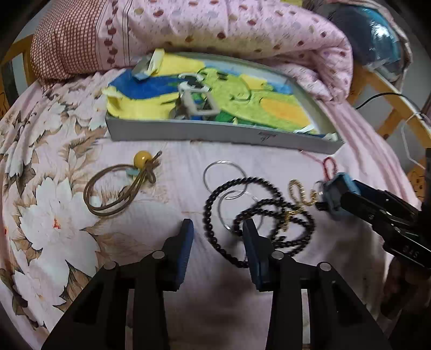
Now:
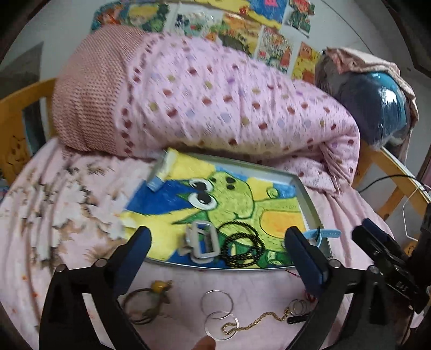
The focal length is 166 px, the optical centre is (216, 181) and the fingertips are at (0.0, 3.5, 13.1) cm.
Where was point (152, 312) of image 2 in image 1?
[130, 190]
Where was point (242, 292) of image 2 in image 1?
[255, 164]
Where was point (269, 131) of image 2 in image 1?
[258, 27]
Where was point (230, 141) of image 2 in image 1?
[219, 35]
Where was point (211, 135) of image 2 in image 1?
[199, 29]
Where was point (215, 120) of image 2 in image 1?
[203, 16]
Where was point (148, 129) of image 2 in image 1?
[133, 31]
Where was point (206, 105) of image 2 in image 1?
[192, 6]
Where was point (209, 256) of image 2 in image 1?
[207, 114]
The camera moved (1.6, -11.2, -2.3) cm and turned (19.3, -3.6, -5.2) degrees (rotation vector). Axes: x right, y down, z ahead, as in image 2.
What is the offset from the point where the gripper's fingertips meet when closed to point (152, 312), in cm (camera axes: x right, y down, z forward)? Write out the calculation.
Match in image 1: (130, 190)
Lens distortion: too large to triangulate
Depth: about 14.5 cm
Right of the camera: about -7.8 cm
Down from the camera: about 16.1 cm
Offset = (right, down, depth) - fingertips = (-7.8, 16.1, 14.5) - (0.0, 3.5, 13.1) = (-7.8, 12.6, 1.4) cm
Would closing now pinch that exact spot? no
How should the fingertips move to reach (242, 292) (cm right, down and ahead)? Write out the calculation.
Match in image 1: (255, 164)
Lens distortion: too large to triangulate
Depth: about 19.6 cm
Right of the camera: about 3.7 cm
Down from the camera: about 15.9 cm
Offset = (right, down, depth) - fingertips = (3.7, 15.9, 19.6) - (0.0, 3.5, 13.1) = (3.7, 12.4, 6.5) cm
Would closing now pinch that exact spot? no
